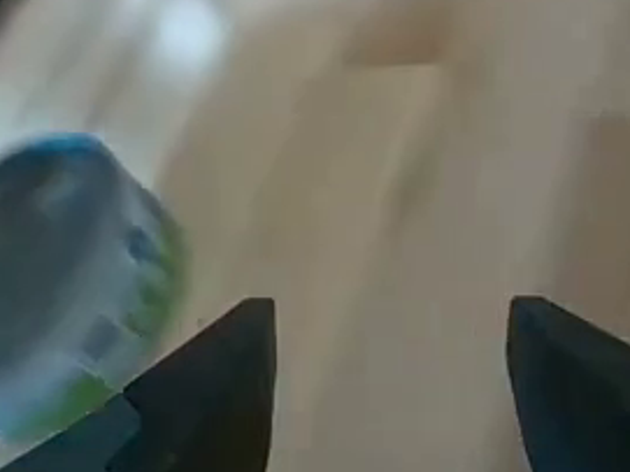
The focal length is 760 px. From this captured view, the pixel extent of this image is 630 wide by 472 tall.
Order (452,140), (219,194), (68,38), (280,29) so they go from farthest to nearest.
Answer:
(68,38) > (280,29) > (219,194) > (452,140)

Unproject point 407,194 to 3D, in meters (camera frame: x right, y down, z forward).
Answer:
(0.025, -0.011, 0.198)

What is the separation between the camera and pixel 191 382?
0.078 metres

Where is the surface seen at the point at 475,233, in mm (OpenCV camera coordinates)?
(39, -1, 182)

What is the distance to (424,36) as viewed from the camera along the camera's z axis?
23.1 cm

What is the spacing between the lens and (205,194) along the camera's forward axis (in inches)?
9.27

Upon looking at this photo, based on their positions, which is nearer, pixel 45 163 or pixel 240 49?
pixel 45 163

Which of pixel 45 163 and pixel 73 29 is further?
pixel 73 29

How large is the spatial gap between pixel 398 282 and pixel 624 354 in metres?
0.100

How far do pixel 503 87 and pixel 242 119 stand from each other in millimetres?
87

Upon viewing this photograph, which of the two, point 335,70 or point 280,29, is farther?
point 280,29

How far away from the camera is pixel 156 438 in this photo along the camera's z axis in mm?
66

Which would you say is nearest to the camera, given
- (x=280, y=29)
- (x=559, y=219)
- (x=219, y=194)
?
(x=559, y=219)

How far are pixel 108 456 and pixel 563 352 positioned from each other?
0.052m

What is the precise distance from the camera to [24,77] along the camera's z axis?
1.098ft

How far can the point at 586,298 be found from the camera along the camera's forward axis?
0.159m

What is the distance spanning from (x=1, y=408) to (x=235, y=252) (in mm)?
72

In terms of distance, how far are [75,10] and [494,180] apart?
24.4cm

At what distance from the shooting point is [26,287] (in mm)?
198

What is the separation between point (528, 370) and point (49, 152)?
0.168m

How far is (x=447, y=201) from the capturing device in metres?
0.191

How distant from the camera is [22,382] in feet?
0.613

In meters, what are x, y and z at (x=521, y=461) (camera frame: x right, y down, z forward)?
(0.040, 0.044, 0.148)
